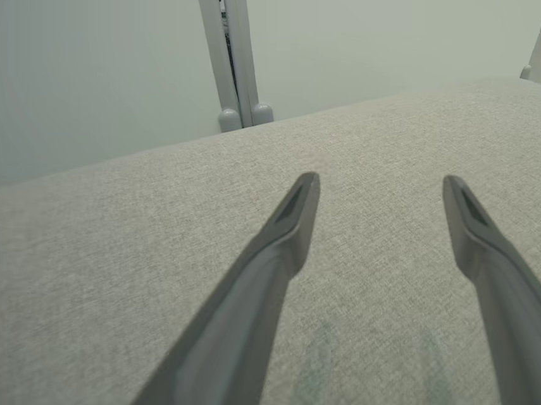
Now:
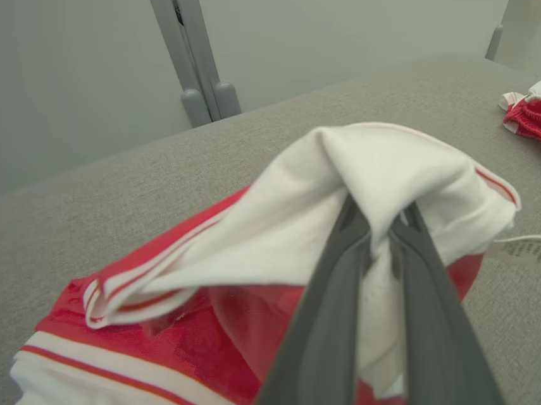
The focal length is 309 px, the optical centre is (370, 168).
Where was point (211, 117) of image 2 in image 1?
hidden
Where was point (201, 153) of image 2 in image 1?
[256, 143]
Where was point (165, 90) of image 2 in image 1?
[204, 108]
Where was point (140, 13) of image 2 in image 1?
[191, 29]
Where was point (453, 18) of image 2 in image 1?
[483, 56]
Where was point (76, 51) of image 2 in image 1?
[123, 61]
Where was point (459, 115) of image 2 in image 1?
[528, 120]
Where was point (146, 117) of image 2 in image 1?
[181, 135]
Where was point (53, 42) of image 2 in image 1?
[102, 49]
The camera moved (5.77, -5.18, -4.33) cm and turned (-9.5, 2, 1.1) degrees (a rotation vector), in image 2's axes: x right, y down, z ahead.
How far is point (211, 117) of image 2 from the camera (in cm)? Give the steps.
Same point in image 1: hidden, so can't triangulate
Depth by eye ≈ 68.3 cm
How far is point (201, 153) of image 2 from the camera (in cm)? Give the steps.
Same point in image 1: (256, 143)
Lens distortion: small
Without the rotation = (256, 143) rotated by (9.5, -2, -1.1) degrees = (239, 92)
Parallax in y = 92 − 153 = -61 px
Pixels from centre = 92 − 168 = -76 px
Depth = (focal length × move down − pixels from centre × move ahead) / parallax = (309 × (-5.18) − (-76) × (-4.33)) / (-61) = (-1600.62 − 329.08) / (-61) = -1929.7 / (-61) = 31.6 cm
